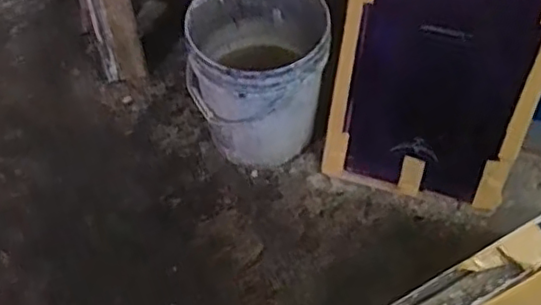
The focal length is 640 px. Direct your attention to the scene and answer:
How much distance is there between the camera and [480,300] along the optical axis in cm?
58.3

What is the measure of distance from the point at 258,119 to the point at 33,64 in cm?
86.3

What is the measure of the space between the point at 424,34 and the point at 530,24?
0.19m

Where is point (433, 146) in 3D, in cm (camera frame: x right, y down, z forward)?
(35.3, -1.3, 140.2)

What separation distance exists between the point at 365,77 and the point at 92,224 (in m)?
0.73

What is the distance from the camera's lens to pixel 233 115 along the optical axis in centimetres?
137.7

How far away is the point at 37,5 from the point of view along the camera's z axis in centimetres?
199.4

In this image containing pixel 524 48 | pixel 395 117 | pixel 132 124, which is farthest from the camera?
pixel 132 124

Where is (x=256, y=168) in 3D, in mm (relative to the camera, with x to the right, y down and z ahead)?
(-34, 38, 1555)

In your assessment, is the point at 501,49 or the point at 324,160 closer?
the point at 501,49

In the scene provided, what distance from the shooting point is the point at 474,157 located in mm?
1373

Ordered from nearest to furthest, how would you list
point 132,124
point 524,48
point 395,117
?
point 524,48, point 395,117, point 132,124

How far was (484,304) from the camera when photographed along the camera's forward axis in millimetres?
595

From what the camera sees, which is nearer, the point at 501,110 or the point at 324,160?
the point at 501,110

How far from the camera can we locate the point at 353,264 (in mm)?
1447

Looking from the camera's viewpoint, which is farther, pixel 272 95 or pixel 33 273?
pixel 33 273

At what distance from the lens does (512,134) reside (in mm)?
1326

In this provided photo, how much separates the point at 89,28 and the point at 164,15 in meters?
0.31

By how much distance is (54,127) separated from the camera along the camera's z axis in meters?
1.71

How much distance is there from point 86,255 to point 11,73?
0.72m

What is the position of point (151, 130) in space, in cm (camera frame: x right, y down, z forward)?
(-31.2, -5.8, 167.1)

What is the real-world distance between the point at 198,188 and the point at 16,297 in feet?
1.57

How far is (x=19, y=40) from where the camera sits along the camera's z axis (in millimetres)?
1848
